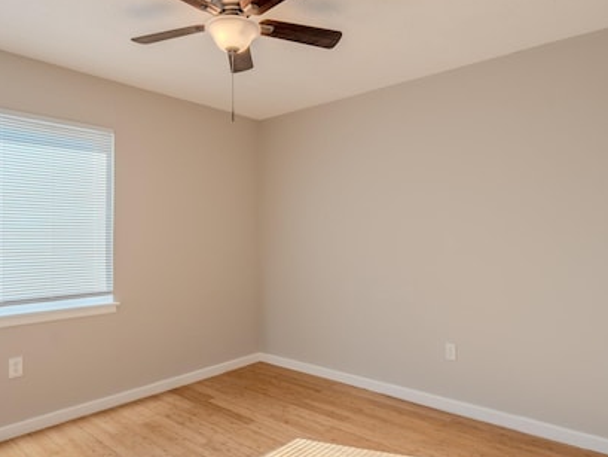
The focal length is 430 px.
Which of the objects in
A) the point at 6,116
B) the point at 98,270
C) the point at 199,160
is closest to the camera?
the point at 6,116

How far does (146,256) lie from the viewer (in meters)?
3.37

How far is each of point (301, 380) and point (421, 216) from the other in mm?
1786

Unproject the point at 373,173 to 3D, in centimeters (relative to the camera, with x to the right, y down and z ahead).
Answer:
(56, -46, 369)

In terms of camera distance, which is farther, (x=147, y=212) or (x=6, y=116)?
(x=147, y=212)

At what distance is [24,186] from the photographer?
2692 millimetres

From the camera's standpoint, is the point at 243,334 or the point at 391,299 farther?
the point at 243,334

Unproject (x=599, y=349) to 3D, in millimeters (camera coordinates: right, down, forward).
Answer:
(1735, 716, 2760)

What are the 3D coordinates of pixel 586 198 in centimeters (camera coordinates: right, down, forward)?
(169, -18, 281)

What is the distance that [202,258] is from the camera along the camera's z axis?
3839 millimetres

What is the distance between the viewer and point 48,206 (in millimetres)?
2822

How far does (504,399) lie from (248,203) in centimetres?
270

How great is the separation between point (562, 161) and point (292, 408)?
8.14 ft

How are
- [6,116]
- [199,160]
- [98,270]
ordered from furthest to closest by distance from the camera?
[199,160] → [98,270] → [6,116]

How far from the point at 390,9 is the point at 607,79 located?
142 centimetres

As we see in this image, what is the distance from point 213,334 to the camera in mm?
3932

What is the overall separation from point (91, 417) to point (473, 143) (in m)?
3.35

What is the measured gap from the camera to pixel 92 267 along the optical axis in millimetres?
3083

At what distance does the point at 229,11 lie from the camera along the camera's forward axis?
1914mm

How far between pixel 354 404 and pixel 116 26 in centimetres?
306

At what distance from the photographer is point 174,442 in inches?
103

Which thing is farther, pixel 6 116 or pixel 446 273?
pixel 446 273

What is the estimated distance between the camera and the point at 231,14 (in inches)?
75.0
